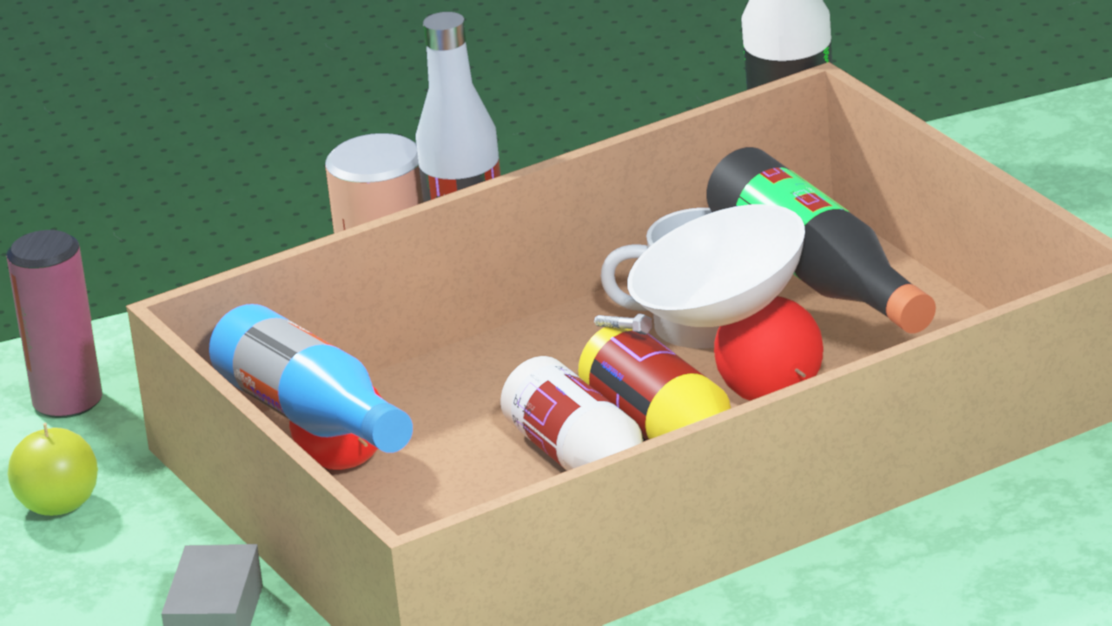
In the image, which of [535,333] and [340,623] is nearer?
[340,623]

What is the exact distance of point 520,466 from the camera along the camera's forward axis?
3028 mm

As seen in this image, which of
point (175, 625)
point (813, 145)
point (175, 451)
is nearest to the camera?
point (175, 625)

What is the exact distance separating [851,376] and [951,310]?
0.311 m

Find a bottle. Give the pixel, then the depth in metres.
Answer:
(828, 237), 3.016 metres

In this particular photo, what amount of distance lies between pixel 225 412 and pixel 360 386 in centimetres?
10.0

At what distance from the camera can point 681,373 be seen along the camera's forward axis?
9.822ft

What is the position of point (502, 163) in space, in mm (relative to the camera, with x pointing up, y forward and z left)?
(189, 5372, 67)

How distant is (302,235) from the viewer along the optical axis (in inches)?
206.73

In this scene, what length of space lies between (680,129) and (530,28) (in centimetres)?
250.0

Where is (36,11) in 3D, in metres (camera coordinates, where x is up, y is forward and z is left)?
(0.415, 5.885, 0.718)

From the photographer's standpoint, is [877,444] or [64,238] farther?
[64,238]

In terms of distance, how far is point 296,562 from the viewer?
2.897 meters

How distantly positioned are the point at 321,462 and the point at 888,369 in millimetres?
419

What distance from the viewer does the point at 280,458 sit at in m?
2.860

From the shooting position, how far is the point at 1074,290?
2.949m

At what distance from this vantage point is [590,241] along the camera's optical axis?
10.556 ft

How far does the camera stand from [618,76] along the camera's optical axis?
18.233 feet
